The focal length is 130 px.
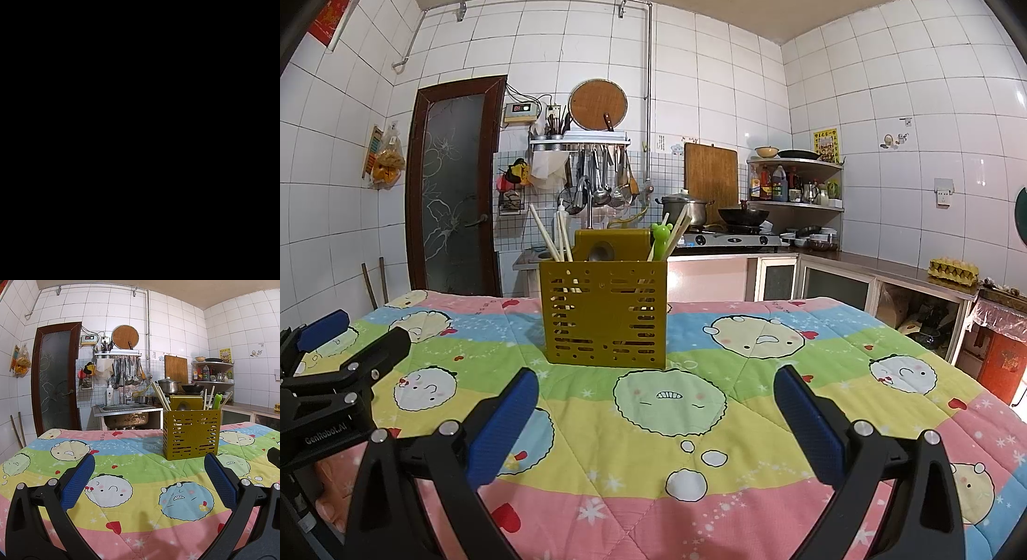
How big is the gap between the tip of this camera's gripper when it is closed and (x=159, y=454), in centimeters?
23.5

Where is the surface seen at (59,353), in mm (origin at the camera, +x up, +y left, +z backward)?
(799, 1000, -1266)

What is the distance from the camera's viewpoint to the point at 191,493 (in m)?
0.199

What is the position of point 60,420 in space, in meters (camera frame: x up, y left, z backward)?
(-0.004, 0.992, -1.446)

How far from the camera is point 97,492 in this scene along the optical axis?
214mm

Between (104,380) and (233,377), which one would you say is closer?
(104,380)

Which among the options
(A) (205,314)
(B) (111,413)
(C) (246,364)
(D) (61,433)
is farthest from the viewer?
(A) (205,314)

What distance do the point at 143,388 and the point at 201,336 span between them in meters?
1.590

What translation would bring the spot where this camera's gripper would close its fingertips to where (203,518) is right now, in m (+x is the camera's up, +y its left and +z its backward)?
(-0.114, -0.081, -0.008)

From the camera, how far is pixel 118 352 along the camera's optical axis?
4.795ft

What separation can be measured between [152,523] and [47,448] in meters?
0.391

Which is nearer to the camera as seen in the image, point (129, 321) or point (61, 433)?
point (61, 433)

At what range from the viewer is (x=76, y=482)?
77 mm

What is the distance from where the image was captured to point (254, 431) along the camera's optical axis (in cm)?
41.2

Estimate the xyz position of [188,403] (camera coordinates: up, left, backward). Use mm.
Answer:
(51, -142, -374)

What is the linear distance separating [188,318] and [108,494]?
267.6 centimetres

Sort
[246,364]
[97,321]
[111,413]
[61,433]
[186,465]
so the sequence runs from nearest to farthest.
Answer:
[186,465] < [61,433] < [111,413] < [97,321] < [246,364]

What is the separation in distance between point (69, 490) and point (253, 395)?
2249 mm

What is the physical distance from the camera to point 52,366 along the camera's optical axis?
1.270 m

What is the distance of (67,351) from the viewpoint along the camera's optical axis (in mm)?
1294

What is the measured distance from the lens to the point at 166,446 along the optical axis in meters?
0.333

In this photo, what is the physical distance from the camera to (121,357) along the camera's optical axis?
1496 mm

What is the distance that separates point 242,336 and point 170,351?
1297 millimetres

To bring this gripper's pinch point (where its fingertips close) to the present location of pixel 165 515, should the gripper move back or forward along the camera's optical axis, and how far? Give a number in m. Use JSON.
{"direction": "forward", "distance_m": 0.029}

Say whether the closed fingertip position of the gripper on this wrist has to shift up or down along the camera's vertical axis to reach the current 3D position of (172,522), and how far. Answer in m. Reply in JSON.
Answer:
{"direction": "down", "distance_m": 0.115}

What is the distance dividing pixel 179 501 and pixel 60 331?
1.933 metres

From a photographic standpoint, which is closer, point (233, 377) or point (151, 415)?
point (151, 415)
